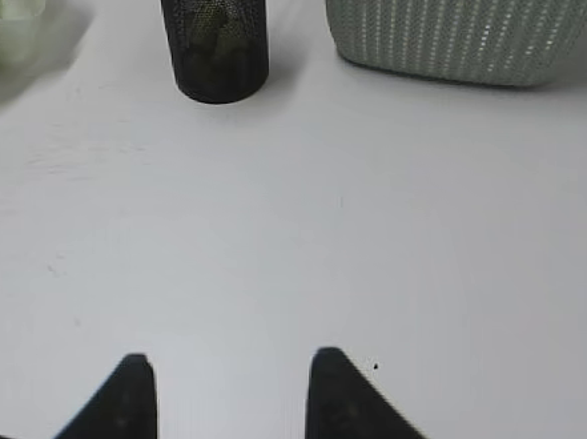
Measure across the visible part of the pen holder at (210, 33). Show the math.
True size ≈ 7.2 cm
Edge pixels: (168, 40), (266, 34)
Apparent size = √((266 - 168)² + (40 - 34)²) = 98 px
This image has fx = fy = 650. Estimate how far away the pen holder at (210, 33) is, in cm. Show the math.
Distance from the camera = focal length · true size / apparent size = 650 · 7.2 / 98 = 47.8 cm
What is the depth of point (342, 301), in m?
0.385
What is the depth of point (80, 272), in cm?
41.6
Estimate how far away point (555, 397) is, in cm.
34.0
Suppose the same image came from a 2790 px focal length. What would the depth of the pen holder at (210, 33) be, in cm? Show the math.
Distance from the camera = focal length · true size / apparent size = 2790 · 7.2 / 98 = 205.0 cm
